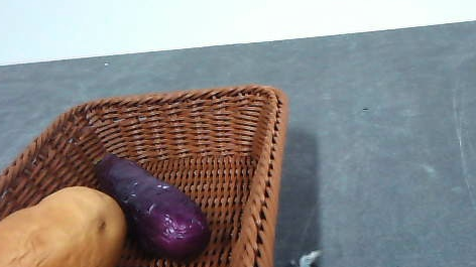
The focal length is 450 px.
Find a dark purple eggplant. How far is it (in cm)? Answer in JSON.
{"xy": [169, 226], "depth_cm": 27.1}
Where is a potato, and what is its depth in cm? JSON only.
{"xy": [52, 250], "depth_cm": 23.8}
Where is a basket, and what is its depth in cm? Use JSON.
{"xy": [214, 142], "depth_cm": 40.3}
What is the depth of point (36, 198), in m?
0.320
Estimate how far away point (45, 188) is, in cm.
33.0
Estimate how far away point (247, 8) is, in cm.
69.2
